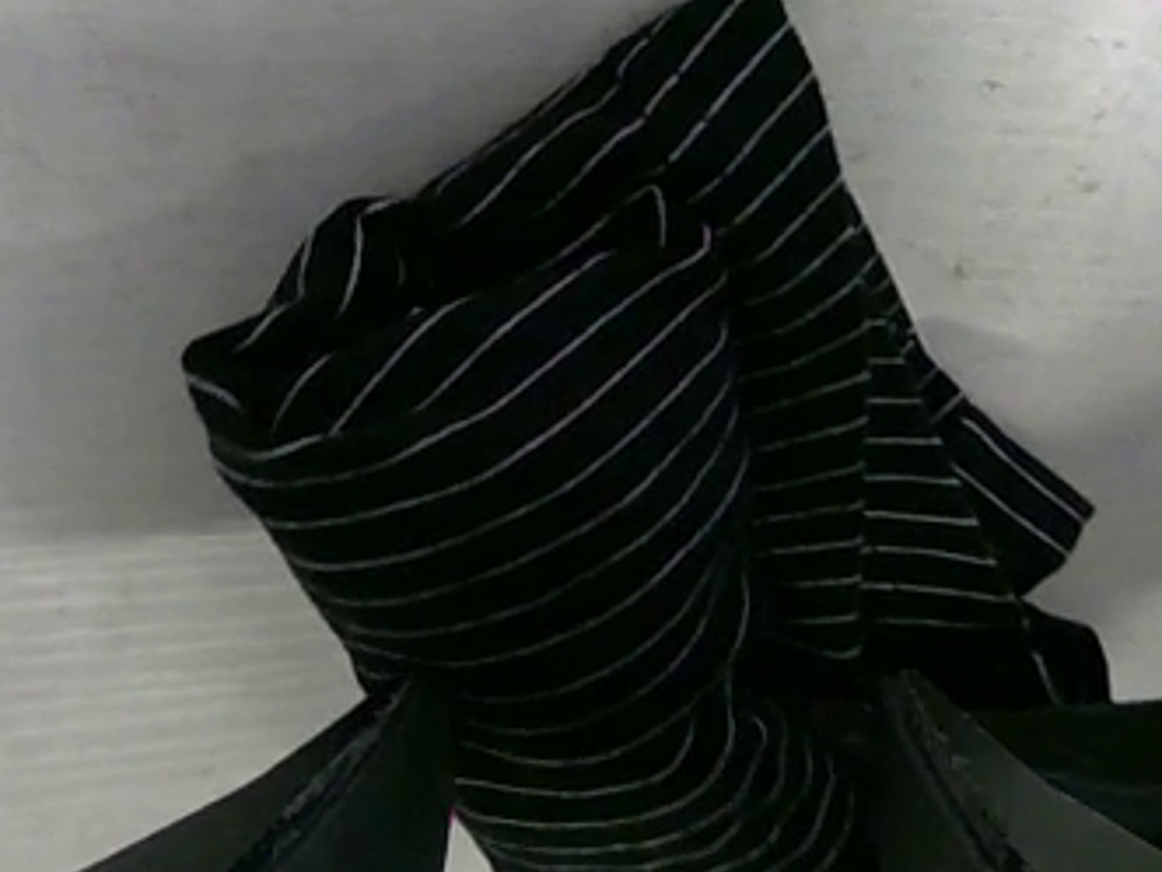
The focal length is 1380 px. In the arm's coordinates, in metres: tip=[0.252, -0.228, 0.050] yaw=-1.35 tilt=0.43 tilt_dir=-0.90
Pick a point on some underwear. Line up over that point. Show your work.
Underwear: pixel (600, 527)
Going straight down, the gripper lands at: (645, 651)
Error right in the image ≈ -0.003 m
Error up in the image ≈ 0.016 m
Image right, in the arm's axes = (cos(yaw), sin(yaw)) = (cos(-1.35), sin(-1.35)) = (0.219, -0.976)
Image up, in the arm's axes = (-sin(yaw), cos(yaw)) = (0.976, 0.219)
Move = error right · image right + error up · image up = -0.003 · (0.219, -0.976) + 0.016 · (0.976, 0.219) = (0.015, 0.006) m
New position = tip + move = (0.252, -0.228) + (0.015, 0.006) = (0.267, -0.222) m
Length of the move = √(0.015² + 0.006²) = 0.016 m
Already lined up (within 0.02 m)? 0.016 < 0.02, so yes
